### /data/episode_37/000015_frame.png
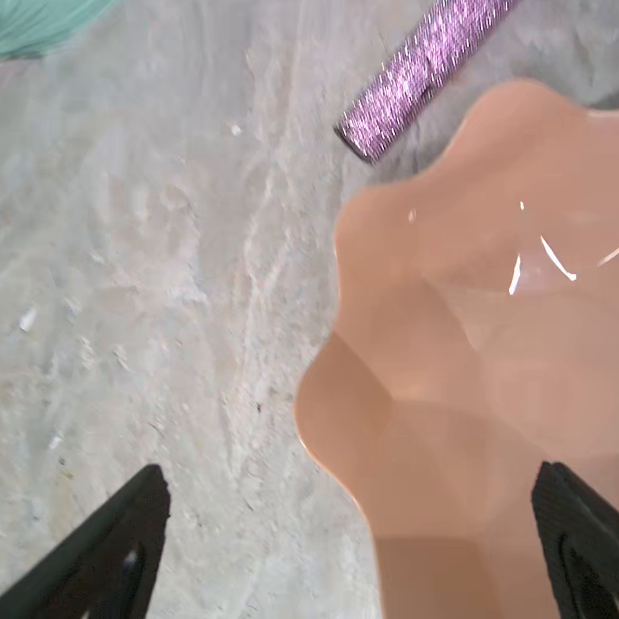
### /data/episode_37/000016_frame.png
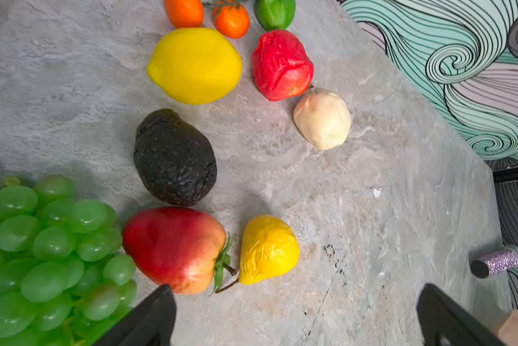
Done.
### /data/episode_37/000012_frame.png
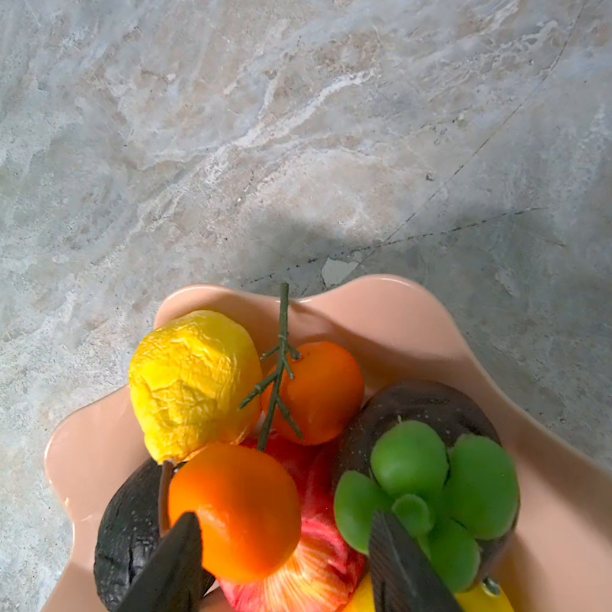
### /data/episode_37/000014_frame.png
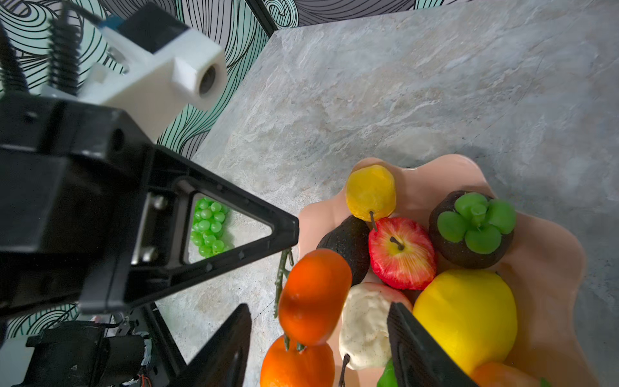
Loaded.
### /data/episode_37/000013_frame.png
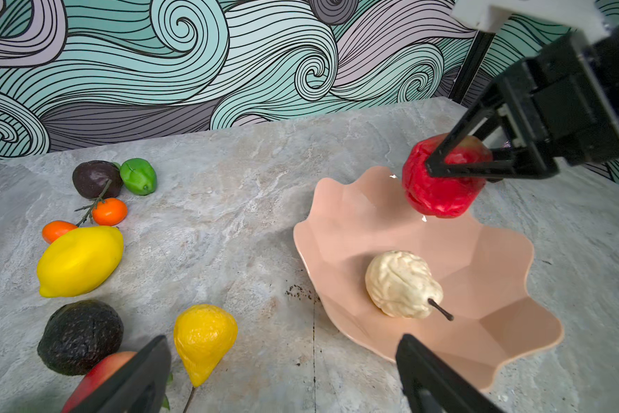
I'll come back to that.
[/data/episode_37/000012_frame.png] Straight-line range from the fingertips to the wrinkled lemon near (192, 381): 66 mm.
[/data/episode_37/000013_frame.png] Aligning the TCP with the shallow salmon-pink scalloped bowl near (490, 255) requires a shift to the right.
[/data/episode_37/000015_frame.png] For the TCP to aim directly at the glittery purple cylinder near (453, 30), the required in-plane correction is 70 mm to the right and 93 mm up.
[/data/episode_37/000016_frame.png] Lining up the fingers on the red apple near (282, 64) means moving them 12 mm to the left and 41 mm up.
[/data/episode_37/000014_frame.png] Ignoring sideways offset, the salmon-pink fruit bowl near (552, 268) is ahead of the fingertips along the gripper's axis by 55 mm.
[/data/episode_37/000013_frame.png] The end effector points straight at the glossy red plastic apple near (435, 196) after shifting 140 mm to the right and 2 mm up.
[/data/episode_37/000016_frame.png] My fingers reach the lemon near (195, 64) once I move 84 mm to the left, 51 mm up and 163 mm forward.
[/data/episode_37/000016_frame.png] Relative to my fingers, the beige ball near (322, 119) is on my right.
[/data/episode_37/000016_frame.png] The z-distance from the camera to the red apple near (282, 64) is 277 mm.
